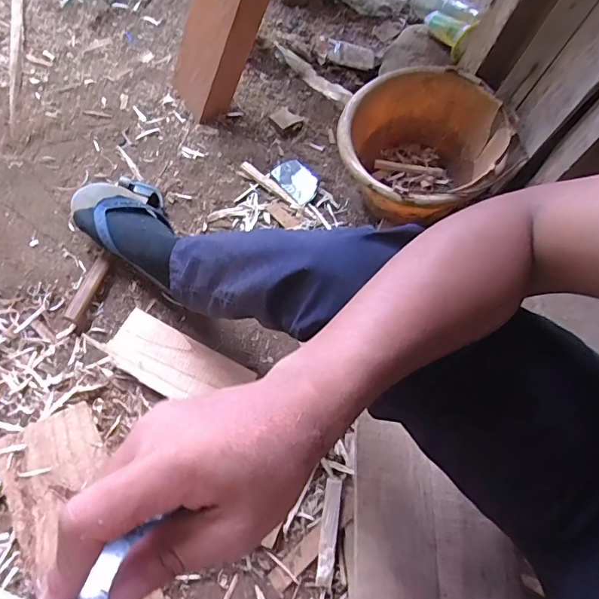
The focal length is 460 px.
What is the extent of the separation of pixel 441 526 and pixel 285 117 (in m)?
0.741

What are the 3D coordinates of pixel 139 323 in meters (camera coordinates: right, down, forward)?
(-0.244, 0.036, 0.673)

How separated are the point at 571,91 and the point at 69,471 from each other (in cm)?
79.8

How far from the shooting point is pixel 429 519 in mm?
532

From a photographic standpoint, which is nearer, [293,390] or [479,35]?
[293,390]

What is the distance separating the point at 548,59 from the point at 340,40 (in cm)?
46.9

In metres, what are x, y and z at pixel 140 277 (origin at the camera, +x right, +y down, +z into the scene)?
(-0.264, -0.036, 0.732)

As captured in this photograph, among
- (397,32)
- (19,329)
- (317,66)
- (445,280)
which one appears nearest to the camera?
(445,280)

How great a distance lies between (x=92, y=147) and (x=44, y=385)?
18.29 inches

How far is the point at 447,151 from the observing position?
2.763ft

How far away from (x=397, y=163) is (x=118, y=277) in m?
0.530

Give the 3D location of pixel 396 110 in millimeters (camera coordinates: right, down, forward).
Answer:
(163, -325, 792)

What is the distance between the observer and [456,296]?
11.61 inches

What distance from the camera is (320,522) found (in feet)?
1.982

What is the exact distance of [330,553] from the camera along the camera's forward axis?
1.918ft

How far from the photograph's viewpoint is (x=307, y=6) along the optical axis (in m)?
1.078

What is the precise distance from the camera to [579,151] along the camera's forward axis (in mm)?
623

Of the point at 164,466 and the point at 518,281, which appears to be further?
the point at 518,281

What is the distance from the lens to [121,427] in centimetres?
63.3

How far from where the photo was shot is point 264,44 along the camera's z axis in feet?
3.244

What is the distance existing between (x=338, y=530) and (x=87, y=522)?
1.653 feet

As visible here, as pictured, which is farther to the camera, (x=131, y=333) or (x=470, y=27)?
(x=470, y=27)

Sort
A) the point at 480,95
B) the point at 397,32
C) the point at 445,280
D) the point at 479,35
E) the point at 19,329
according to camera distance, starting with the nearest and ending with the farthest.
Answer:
the point at 445,280
the point at 19,329
the point at 480,95
the point at 479,35
the point at 397,32
